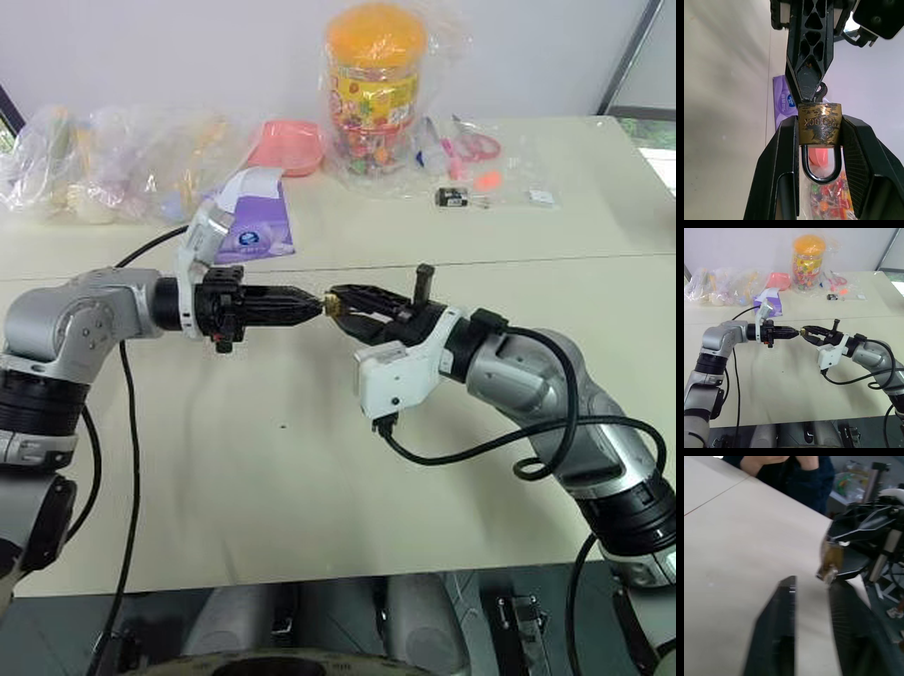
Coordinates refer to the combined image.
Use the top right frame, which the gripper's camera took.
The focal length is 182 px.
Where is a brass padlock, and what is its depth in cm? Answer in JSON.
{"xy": [819, 123], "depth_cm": 9.2}
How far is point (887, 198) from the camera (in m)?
0.059
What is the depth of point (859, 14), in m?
0.133
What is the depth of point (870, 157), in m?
0.063
